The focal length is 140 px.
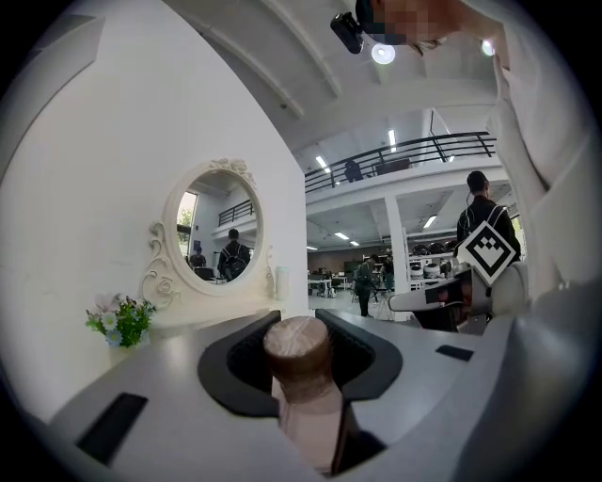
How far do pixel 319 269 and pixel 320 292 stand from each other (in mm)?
965

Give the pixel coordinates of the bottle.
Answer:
(303, 380)

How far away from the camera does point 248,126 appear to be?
0.803m

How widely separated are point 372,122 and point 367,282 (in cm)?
476.8

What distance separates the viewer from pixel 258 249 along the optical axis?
2.583 feet

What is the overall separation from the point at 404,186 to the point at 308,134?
3.503 metres

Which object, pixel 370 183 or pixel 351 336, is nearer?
pixel 351 336

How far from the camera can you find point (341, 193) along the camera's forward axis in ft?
9.718

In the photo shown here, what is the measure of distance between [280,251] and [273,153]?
771mm

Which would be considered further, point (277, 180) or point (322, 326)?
point (277, 180)

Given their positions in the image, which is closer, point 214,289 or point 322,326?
point 322,326

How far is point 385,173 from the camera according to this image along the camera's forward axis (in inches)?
106.73

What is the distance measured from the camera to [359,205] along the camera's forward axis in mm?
2922

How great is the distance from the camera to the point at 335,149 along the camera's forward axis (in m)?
4.433

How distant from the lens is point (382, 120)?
3.293m

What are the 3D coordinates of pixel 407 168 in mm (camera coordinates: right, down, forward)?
(2407, -1622, 2483)

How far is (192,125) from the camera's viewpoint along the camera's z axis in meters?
0.477

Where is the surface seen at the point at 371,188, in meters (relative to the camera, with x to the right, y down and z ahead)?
(1.491, -1.087, 2.651)
